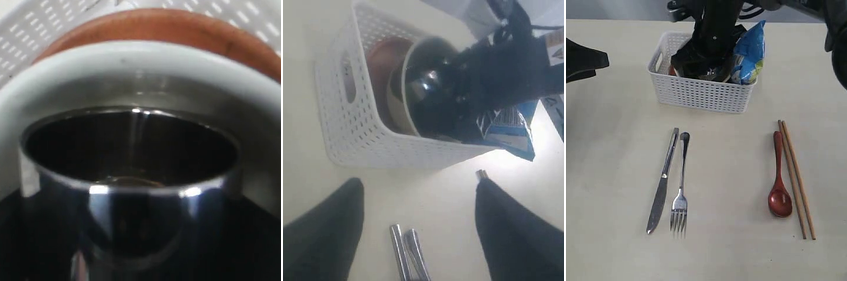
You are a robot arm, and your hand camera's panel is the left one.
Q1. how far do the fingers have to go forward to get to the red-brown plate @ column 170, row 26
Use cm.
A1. 2 cm.

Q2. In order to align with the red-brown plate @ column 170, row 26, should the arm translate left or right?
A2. For the red-brown plate @ column 170, row 26, it's right.

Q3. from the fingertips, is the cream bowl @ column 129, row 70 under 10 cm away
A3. yes

